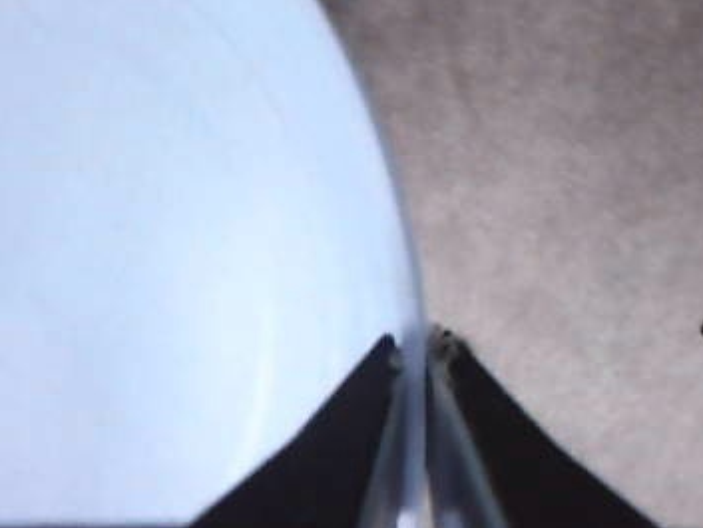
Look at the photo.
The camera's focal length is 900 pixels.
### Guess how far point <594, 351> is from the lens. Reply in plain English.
Measured from the camera, point <594, 351> is 295 mm away.

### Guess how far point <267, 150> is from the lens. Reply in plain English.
Measured from the camera, point <267, 150> is 172 mm away.

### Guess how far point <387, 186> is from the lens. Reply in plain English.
Measured from the camera, point <387, 186> is 168 mm away.

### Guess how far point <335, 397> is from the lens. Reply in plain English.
Measured from the camera, point <335, 397> is 111 mm away.

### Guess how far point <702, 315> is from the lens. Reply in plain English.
Measured from the camera, point <702, 315> is 274 mm away.

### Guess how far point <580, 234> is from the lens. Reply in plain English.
Measured from the camera, point <580, 234> is 287 mm away.

